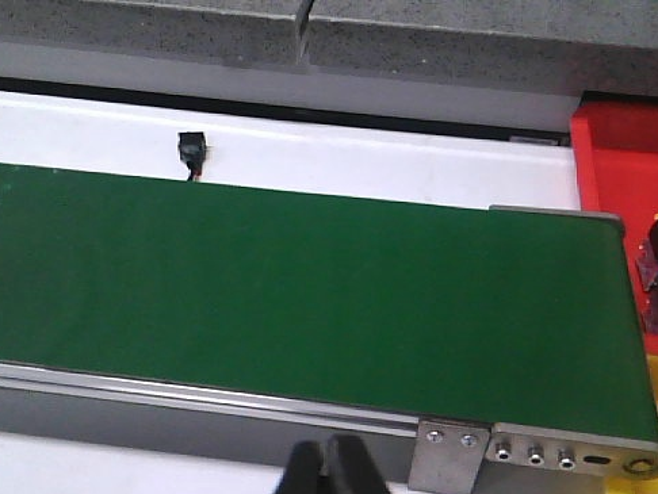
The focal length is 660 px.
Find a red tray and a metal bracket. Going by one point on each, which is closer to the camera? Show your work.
Red tray: pixel (632, 148), depth ~ 53.9 cm
Metal bracket: pixel (450, 452), depth ~ 32.5 cm
Comparison: 32.5 < 53.9
Answer: metal bracket
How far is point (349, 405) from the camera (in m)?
0.316
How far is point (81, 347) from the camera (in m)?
0.336
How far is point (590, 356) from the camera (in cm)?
33.2
